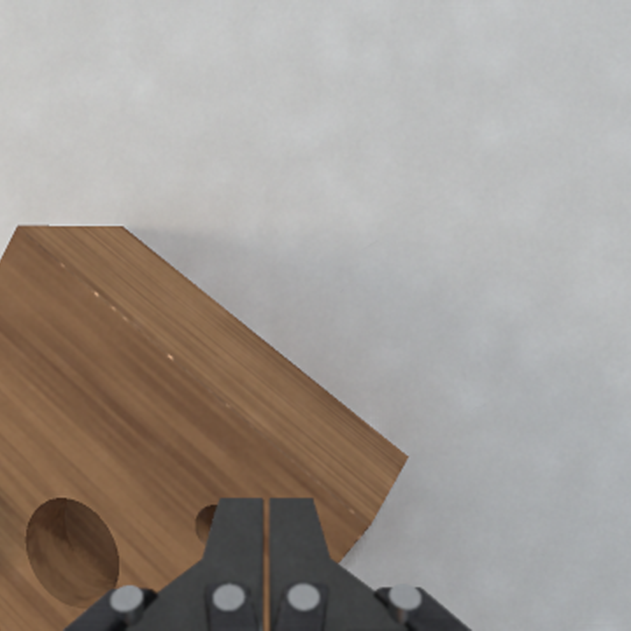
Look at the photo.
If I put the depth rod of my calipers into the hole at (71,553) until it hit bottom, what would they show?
1.9 cm
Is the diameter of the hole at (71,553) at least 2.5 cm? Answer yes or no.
yes
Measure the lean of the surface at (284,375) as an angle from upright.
0 degrees
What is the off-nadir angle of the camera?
19 degrees
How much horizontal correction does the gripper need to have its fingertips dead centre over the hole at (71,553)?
9.5 cm
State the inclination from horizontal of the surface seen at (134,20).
0 degrees
